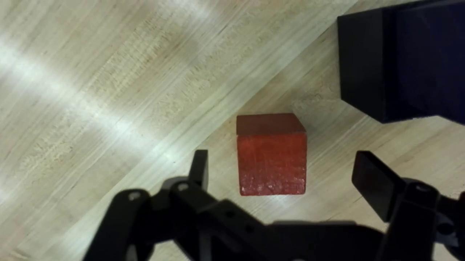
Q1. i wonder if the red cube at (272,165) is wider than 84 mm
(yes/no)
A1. no

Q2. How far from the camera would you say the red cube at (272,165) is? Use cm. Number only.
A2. 19.2

